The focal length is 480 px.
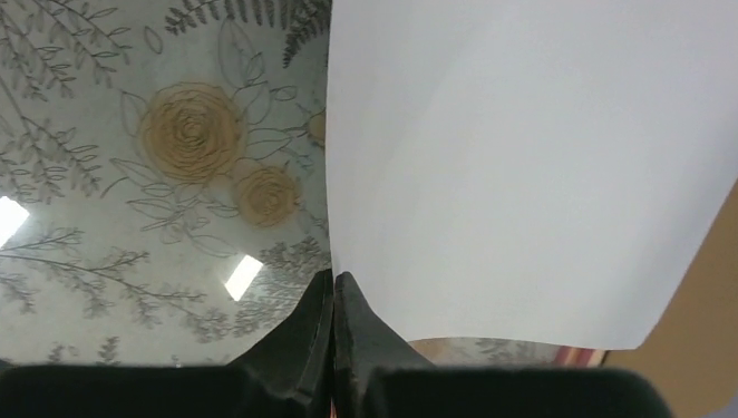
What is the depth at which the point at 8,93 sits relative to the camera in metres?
0.147

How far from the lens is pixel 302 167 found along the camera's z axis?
0.210m

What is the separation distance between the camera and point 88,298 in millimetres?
181

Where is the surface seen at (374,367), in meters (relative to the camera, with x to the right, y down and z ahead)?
(0.001, 0.025, 0.076)

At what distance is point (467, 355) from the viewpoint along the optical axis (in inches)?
12.37

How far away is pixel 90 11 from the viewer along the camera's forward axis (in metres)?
0.151

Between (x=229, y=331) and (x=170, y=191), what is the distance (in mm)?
74

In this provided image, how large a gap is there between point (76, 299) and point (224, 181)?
0.242ft

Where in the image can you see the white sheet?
[551, 141]

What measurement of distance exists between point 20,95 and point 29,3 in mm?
28

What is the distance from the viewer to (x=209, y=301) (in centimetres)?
20.9

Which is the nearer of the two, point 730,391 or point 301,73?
point 301,73

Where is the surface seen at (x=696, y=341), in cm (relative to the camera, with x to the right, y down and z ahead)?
(32.2, 13.1, 48.9)

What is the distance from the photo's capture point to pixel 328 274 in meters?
0.138

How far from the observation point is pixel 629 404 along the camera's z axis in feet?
0.108

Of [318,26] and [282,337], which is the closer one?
[282,337]

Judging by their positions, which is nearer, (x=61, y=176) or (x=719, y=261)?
(x=61, y=176)
